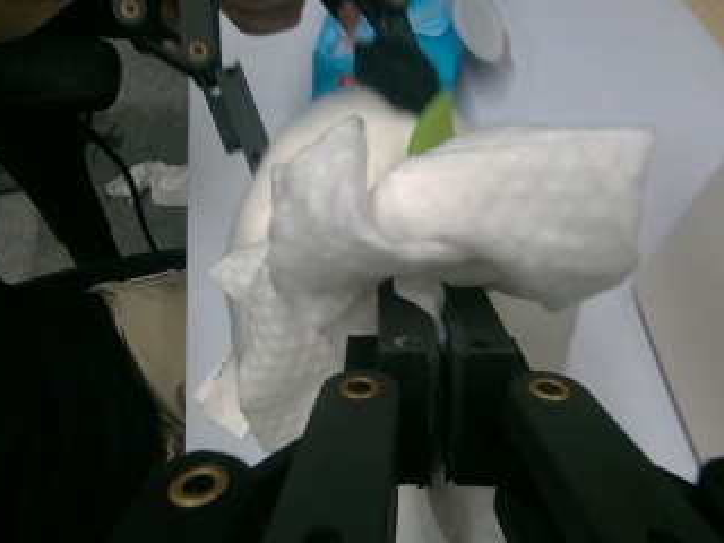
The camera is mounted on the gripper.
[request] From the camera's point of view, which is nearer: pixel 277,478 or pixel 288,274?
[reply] Pixel 277,478
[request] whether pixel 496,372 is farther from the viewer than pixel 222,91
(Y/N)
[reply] N
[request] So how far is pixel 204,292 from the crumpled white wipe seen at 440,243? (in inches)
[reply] Approx. 11.9 in
